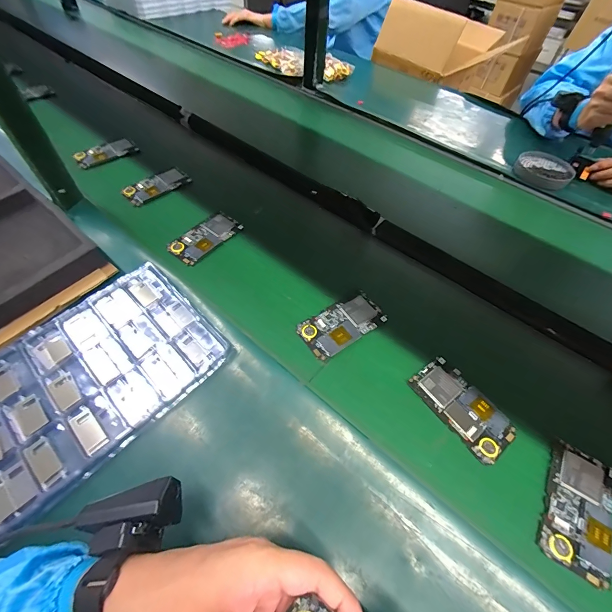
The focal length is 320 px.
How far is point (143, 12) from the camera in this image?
1.120m

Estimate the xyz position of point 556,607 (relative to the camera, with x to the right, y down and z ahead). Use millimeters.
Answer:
(228, 274, 288)

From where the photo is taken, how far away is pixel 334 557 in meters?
0.312

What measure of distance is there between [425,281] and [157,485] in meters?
0.548

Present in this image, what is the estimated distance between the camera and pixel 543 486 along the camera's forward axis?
355mm

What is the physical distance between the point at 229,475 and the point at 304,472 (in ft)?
0.268

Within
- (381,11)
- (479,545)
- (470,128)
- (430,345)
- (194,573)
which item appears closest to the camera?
(194,573)

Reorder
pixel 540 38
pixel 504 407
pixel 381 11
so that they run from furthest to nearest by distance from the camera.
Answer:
pixel 540 38, pixel 381 11, pixel 504 407

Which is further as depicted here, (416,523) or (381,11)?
(381,11)

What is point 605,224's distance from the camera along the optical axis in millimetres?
617

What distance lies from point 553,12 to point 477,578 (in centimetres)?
286.7

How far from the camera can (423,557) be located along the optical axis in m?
0.310

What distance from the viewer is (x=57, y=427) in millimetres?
362

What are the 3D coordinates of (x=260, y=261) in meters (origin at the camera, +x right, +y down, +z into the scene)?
(-0.077, -0.076, 0.541)

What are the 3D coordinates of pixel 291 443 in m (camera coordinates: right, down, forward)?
(-0.017, 0.157, 0.363)

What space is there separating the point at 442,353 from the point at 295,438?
0.404 meters

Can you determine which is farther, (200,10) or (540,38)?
(540,38)

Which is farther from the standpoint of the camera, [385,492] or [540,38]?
[540,38]

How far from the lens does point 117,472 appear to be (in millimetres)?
348

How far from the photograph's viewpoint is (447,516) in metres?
0.325

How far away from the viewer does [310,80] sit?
33.39 inches

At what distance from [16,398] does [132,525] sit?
0.272 metres

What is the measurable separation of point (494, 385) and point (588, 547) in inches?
11.45
